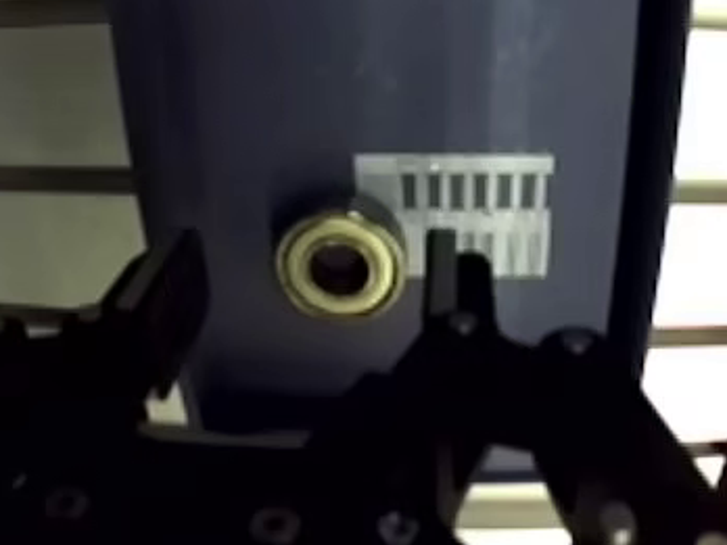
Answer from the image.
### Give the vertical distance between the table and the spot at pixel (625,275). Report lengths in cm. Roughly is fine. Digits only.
0

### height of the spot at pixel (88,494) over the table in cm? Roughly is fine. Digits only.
13

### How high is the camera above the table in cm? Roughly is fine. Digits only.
18

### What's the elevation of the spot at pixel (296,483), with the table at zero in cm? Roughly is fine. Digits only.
12

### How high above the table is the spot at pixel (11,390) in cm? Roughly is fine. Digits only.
10

